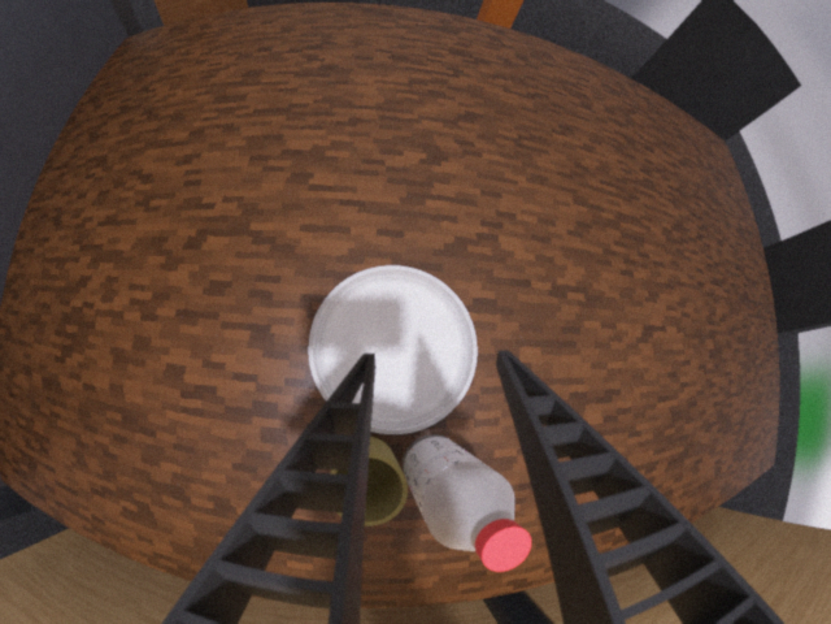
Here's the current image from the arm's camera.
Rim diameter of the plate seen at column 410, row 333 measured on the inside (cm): 17
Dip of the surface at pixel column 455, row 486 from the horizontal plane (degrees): 63
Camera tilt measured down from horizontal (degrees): 76
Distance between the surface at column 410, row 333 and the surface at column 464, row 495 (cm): 20
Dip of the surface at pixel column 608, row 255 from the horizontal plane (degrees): 0
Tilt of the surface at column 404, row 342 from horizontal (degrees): 0
